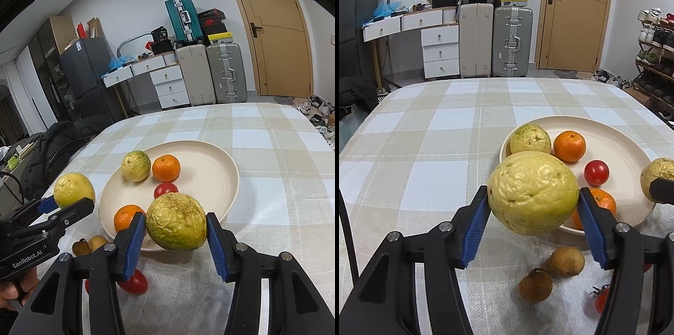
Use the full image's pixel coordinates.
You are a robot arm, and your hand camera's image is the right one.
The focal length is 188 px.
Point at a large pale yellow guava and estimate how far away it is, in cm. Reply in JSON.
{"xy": [532, 192], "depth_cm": 9.4}
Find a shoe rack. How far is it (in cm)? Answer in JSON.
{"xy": [670, 50], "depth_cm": 121.9}
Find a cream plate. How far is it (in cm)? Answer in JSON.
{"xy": [625, 145], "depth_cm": 29.1}
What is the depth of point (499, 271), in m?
0.145
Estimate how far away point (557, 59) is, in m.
1.982
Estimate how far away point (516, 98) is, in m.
0.439
